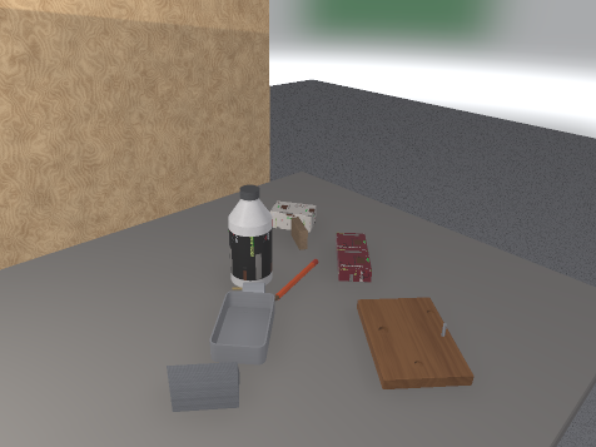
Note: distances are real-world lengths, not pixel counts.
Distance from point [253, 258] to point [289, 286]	7 cm
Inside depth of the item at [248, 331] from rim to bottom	3 cm
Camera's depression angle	27 deg
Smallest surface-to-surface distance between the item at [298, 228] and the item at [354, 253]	5 cm
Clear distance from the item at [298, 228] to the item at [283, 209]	1 cm
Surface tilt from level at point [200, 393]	90 deg
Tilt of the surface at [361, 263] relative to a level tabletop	1 deg
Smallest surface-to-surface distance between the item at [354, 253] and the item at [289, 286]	3 cm
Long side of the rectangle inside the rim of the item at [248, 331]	11 cm
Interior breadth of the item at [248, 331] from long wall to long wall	7 cm
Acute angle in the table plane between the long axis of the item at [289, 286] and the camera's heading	30 deg
